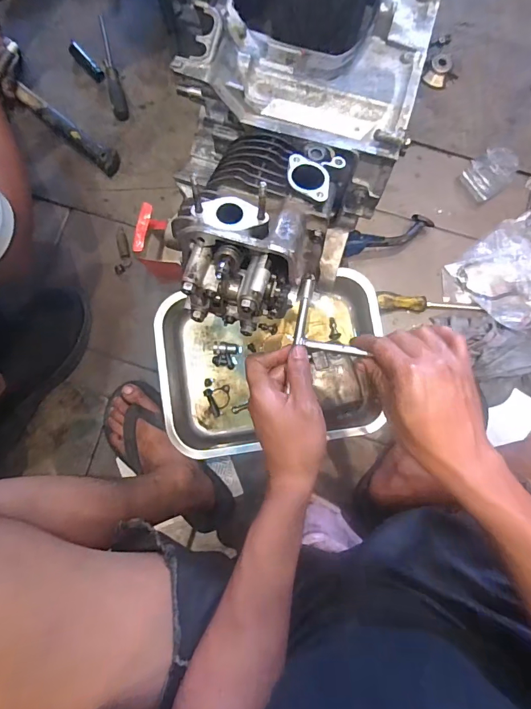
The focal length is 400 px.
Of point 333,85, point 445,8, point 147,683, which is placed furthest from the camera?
point 445,8

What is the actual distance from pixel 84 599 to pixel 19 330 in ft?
1.69

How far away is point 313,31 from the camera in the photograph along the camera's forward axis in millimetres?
412

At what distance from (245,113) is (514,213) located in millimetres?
573

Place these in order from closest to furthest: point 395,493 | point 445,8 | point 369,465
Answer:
1. point 395,493
2. point 369,465
3. point 445,8

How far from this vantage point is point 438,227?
700 millimetres

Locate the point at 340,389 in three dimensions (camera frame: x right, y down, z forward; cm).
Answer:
(12.0, 5.5, 63.3)

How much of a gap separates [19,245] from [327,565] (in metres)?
0.67

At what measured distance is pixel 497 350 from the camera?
2.038 feet

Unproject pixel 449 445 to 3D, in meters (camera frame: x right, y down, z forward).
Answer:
(0.138, 0.068, 0.299)

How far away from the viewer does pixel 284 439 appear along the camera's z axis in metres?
0.35

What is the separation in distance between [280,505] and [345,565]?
0.535 feet

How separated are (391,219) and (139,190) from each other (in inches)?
17.95

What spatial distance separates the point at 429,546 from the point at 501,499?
0.614 feet

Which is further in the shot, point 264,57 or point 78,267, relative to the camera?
point 78,267

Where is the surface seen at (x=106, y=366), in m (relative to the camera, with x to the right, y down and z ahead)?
(-0.271, 0.020, 0.700)

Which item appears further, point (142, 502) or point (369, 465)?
point (369, 465)

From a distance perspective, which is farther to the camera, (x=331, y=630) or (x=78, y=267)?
(x=78, y=267)

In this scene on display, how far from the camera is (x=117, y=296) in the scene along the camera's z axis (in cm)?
70.6

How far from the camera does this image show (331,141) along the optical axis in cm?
35.8

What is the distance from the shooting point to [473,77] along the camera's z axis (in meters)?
0.73

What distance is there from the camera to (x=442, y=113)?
72.7 cm

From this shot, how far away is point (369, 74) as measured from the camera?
1.173ft
